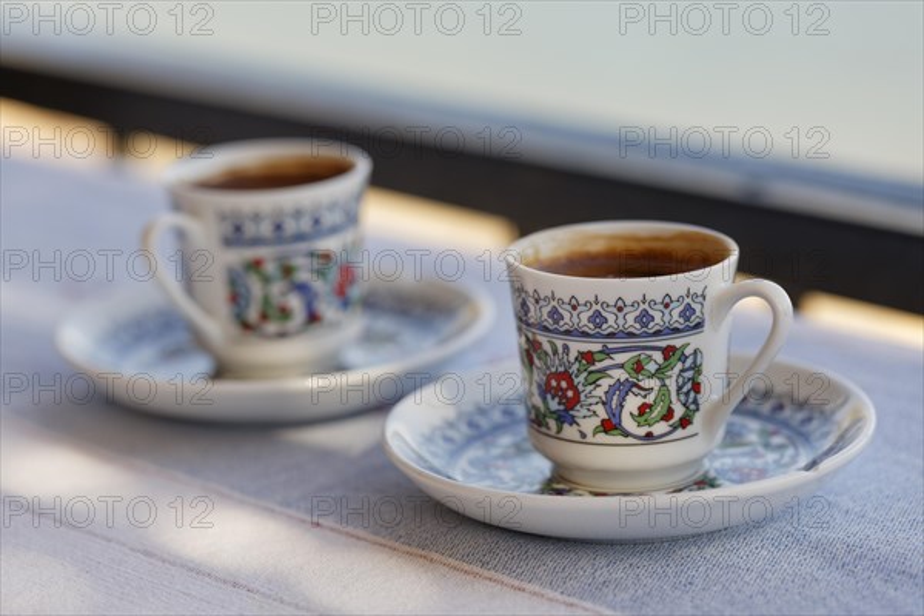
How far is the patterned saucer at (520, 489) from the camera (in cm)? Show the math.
Endpoints: (384, 440), (871, 440)
Real size ≈ 13.2 cm
Size in pixels = 871 - 384 = 487 px
Focal length ≈ 2750 px
Depth = focal length * real size / size in pixels = 2750 * 13.2 / 487 = 74.5 cm
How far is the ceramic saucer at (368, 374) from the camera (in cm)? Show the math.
Endpoints: (54, 344), (488, 333)
Real size ≈ 13.3 cm
Size in pixels = sqrt((488 - 54)^2 + (344 - 333)^2) = 434 px
Depth = focal length * real size / size in pixels = 2750 * 13.3 / 434 = 84.3 cm
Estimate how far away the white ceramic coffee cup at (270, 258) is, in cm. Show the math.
Endpoints: (257, 139), (257, 376)
Real size ≈ 7.1 cm
Size in pixels = 376 - 139 = 237 px
Depth = focal length * real size / size in pixels = 2750 * 7.1 / 237 = 82.4 cm
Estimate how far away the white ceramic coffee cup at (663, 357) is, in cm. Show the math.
Endpoints: (513, 314), (792, 314)
Real size ≈ 7.3 cm
Size in pixels = 792 - 513 = 279 px
Depth = focal length * real size / size in pixels = 2750 * 7.3 / 279 = 72.0 cm
